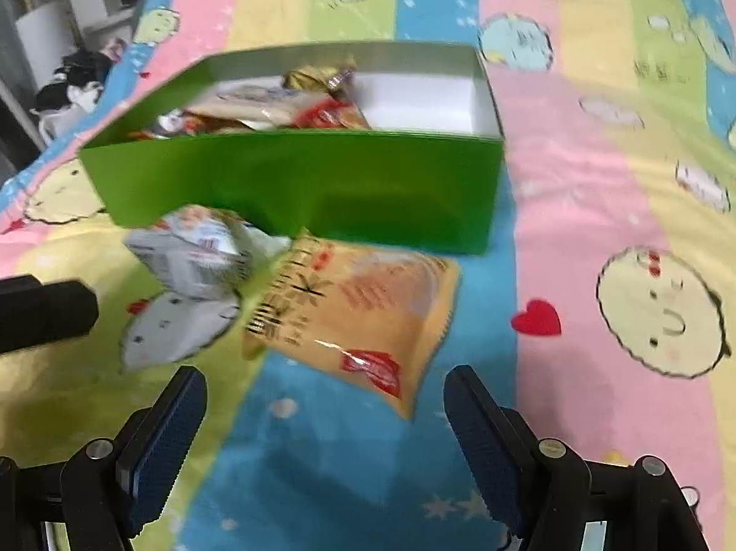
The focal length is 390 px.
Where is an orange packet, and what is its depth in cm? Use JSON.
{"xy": [362, 316], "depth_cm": 16.1}
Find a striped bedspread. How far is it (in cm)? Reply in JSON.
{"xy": [613, 191], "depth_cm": 23.1}
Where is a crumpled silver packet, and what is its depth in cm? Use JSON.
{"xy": [199, 251], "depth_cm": 17.9}
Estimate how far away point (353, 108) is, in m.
0.292
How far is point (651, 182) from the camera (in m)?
0.233
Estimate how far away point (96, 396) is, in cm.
17.2
